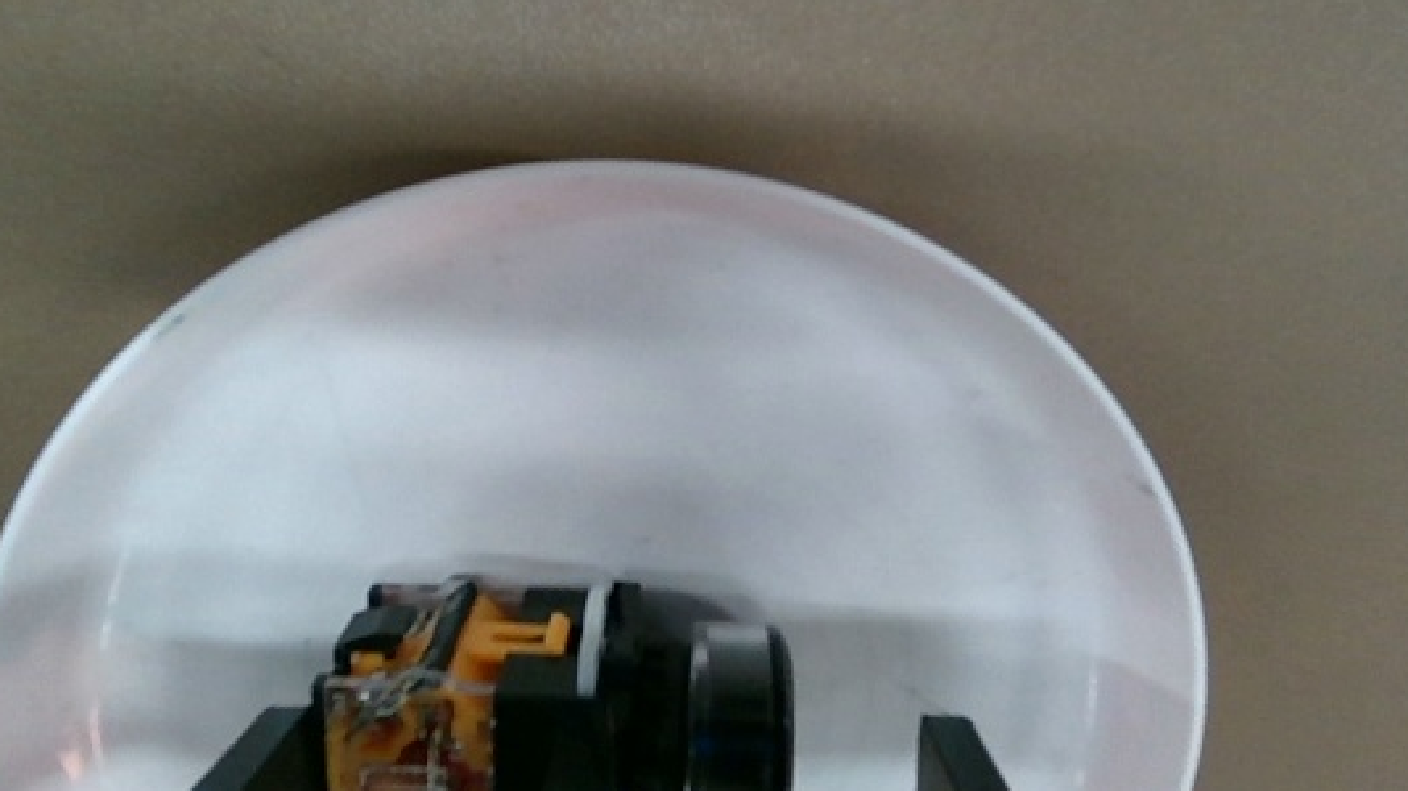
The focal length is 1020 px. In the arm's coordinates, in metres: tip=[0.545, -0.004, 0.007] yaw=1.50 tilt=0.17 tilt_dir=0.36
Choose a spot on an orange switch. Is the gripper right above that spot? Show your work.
Orange switch: at (544, 723)
Spot straight below the gripper: (626, 739)
Error right in the picture ≈ -0.011 m
Error up in the picture ≈ 0.016 m
Picture right, in the arm's axes = (cos(yaw), sin(yaw)) = (cos(1.50), sin(1.50)) = (0.071, 0.997)
Picture up, in the arm's axes = (-sin(yaw), cos(yaw)) = (-0.997, 0.071)
Move = error right * picture right + error up * picture up = -0.011 * (0.071, 0.997) + 0.016 * (-0.997, 0.071) = (-0.017, -0.010) m
Goal = tip + move = (0.545, -0.004) + (-0.017, -0.010) = (0.528, -0.014) m
Length of the move = sqrt((-0.017)^2 + (-0.010)^2) = 0.01972 m
Lined up (within 0.02 m)? 0.01972 < 0.02, so yes
